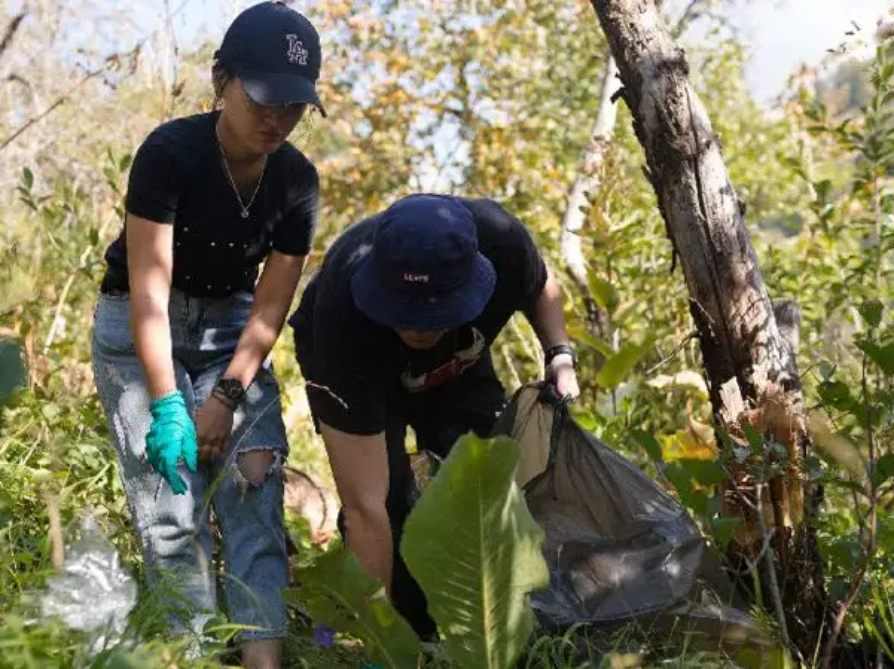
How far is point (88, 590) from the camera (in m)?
2.305
